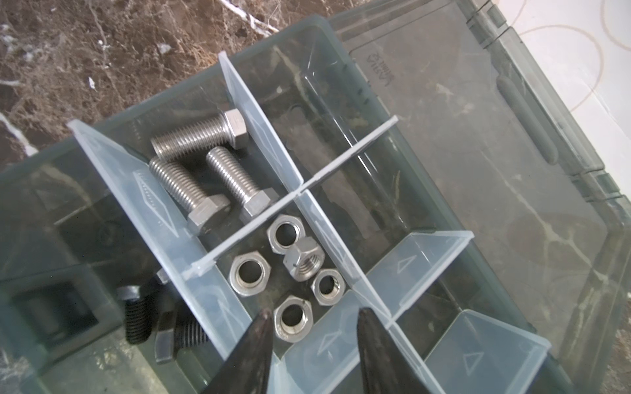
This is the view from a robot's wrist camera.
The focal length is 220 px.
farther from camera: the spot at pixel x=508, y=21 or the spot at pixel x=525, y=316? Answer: the spot at pixel x=508, y=21
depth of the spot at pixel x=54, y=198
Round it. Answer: 13 centimetres
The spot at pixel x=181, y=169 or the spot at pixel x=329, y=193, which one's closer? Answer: the spot at pixel x=181, y=169
